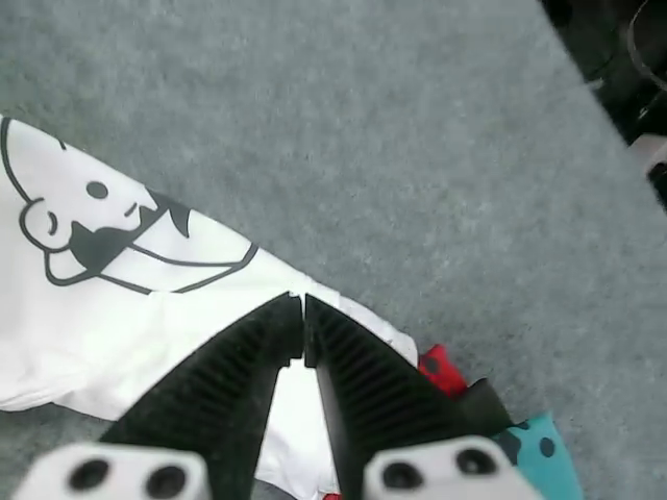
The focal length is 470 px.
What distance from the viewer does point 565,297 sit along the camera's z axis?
12.67 inches

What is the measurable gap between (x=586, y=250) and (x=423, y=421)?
11.37 inches

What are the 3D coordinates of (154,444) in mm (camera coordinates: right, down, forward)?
(-30, 34, 81)

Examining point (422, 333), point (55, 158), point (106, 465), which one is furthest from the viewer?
point (422, 333)

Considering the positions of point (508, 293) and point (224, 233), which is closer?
point (224, 233)

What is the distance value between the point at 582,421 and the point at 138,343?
0.290 meters

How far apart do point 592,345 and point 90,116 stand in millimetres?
342

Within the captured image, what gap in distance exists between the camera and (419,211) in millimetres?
294

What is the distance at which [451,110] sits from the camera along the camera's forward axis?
0.990 feet

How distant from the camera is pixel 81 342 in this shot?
239 mm

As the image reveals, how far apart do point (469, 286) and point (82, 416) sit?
0.231 metres

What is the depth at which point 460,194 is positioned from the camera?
302 millimetres

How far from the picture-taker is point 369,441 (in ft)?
0.277

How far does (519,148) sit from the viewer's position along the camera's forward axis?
314mm

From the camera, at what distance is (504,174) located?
1.021 ft

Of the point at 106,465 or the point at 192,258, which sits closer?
the point at 106,465

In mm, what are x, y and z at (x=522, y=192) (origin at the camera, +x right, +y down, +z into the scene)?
(129, -34, 314)

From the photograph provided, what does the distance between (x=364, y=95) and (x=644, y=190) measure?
219 millimetres

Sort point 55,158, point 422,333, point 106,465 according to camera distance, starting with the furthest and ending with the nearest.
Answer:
point 422,333, point 55,158, point 106,465

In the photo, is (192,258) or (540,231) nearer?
(192,258)

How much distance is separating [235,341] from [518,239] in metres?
0.252

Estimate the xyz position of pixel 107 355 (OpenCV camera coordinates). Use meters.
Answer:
(-0.112, 0.057, 0.243)

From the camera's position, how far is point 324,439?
27.3 centimetres
